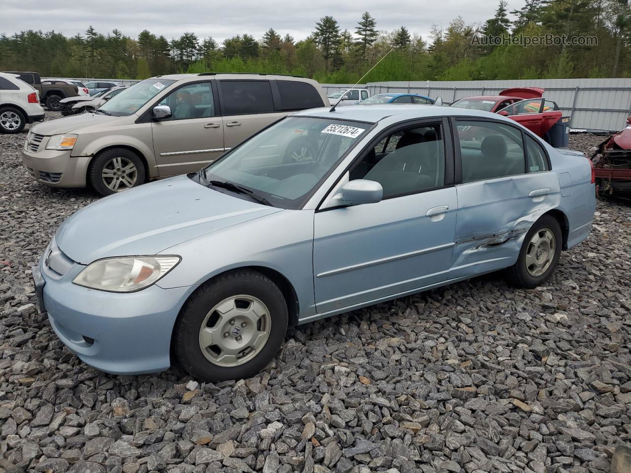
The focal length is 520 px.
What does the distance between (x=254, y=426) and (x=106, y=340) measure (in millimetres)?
901

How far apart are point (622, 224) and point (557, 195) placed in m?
3.47

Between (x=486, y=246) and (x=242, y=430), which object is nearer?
(x=242, y=430)

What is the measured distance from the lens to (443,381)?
3.21 m

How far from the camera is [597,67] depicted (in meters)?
39.7

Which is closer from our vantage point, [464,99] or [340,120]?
[340,120]

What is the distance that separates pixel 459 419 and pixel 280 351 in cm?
122

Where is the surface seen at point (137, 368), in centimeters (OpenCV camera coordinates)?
(-96, 71, 279)

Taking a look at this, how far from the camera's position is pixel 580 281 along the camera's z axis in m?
4.91

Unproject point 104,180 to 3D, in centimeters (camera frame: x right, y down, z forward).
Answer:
(-304, -81, 746)

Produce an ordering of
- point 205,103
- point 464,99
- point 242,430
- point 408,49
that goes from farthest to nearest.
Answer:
point 408,49 > point 464,99 > point 205,103 > point 242,430

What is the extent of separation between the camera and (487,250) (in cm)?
409

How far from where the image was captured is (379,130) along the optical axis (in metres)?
3.57

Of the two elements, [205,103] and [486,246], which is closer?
[486,246]

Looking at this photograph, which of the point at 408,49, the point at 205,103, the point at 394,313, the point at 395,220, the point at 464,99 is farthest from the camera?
the point at 408,49

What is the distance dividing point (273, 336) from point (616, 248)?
4.72 meters

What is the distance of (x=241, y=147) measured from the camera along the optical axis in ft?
14.1

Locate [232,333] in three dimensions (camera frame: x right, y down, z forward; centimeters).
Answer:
(-48, 56, 300)

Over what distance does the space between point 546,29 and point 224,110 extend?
160 ft

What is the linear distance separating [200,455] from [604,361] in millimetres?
2692

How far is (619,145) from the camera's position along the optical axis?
26.6 ft

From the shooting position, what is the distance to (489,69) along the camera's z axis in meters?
45.6

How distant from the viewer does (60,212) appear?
22.4ft
